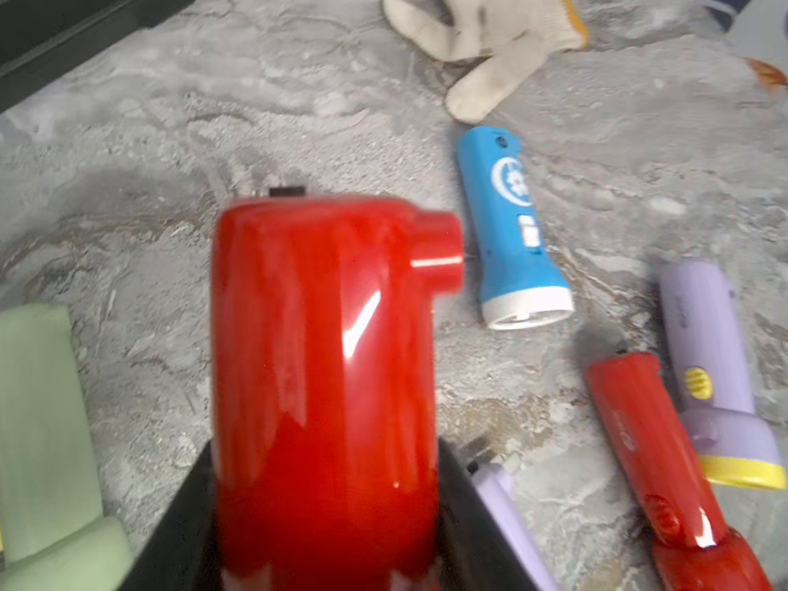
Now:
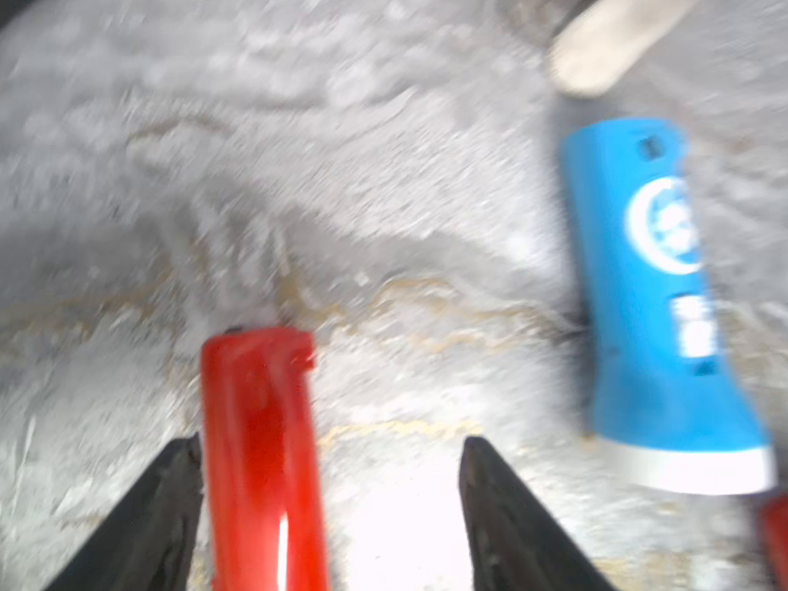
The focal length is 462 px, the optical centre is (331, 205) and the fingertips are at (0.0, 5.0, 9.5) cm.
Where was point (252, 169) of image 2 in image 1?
[268, 146]
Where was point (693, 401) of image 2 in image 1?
[533, 264]
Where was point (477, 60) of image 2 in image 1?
[405, 98]
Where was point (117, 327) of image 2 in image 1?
[176, 234]
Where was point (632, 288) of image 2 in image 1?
[497, 213]
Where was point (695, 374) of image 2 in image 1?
[532, 254]
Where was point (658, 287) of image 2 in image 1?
[510, 211]
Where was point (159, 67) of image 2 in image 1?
[209, 81]
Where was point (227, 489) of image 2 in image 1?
[249, 298]
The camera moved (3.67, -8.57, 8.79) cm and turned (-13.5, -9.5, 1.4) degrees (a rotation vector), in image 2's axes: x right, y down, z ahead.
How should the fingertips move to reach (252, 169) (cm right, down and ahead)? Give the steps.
In image 1: (268, 146)
Lens distortion: small
Without the rotation = (268, 146) rotated by (13.5, 9.5, -1.4) degrees = (341, 31)
Parallax in y = 31 - 169 = -138 px
Pixels from centre = 31 - 205 = -174 px
Depth = (focal length · move down - pixels from centre · move ahead) / parallax = (462 · (-8.57) - (-174) · 8.79) / (-138) = (-3959.34 - (-1529.46)) / (-138) = -2429.88 / (-138) = 17.6 cm
Right of the camera = (x - centre x) · depth / focal length = (252 - 331) · 17.6 / 462 = -3.0 cm
Down from the camera = (y - centre y) · depth / focal length = (169 - 205) · 17.6 / 462 = -1.4 cm
From the fingertips = (right, down, depth) - fingertips = (-3.0, -1.4, 17.6) - (0.0, 5.0, 9.5) = (-3.0, -6.4, 8.1) cm
Would closing now pinch that exact spot? no
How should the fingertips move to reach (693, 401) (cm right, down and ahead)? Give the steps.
In image 1: (533, 264)
Lens distortion: small
Without the rotation = (533, 264) rotated by (13.5, 9.5, -1.4) degrees = (632, 148)
Parallax in y = 148 - 401 = -253 px
Pixels from centre = 148 - 205 = -57 px
Depth = (focal length · move down - pixels from centre · move ahead) / parallax = (462 · (-8.57) - (-57) · 8.79) / (-253) = (-3959.34 - (-501.03)) / (-253) = -3458.31 / (-253) = 13.7 cm
Right of the camera ≈ 10.8 cm
Down from the camera ≈ 5.5 cm
From the fingertips = (right, down, depth) - fingertips = (10.8, 5.5, 13.7) - (0.0, 5.0, 9.5) = (10.8, 0.5, 4.2) cm
Would closing now pinch that exact spot? no
